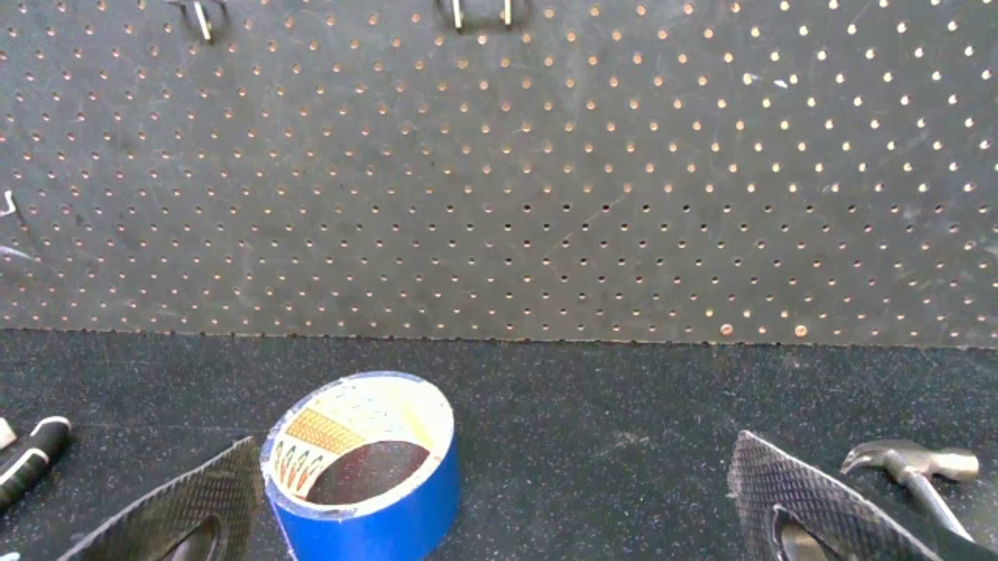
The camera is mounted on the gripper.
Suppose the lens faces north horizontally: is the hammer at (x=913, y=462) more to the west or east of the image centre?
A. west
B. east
B.

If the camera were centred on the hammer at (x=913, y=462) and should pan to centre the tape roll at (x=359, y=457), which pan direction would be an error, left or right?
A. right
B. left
A.

